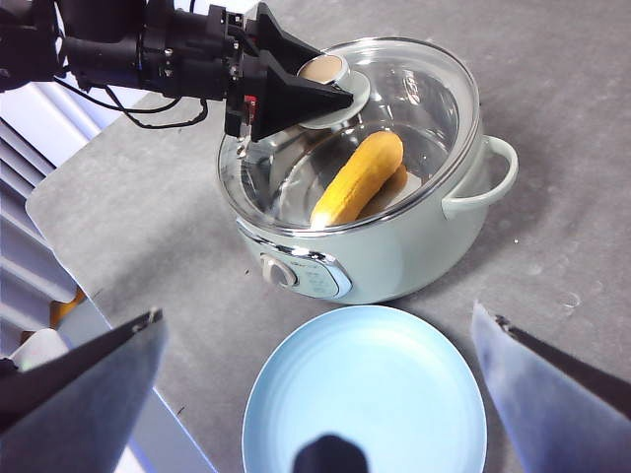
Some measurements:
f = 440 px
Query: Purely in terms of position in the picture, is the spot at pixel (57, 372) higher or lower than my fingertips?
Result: In the picture, the spot at pixel (57, 372) appears lower than the fingertips.
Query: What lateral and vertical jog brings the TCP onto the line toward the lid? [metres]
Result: Shift 0.096 m right and 0.049 m up.
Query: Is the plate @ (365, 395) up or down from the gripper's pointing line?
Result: You'd move down.
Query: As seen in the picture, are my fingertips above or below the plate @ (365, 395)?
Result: The fingertips appear above the plate @ (365, 395) in the picture.
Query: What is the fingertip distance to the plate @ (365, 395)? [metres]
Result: I'd put it at 0.274 m.
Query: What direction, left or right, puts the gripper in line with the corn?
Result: Right, no doubt.
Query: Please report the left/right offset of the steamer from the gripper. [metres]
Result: 0.057 m right to line up with the steamer.
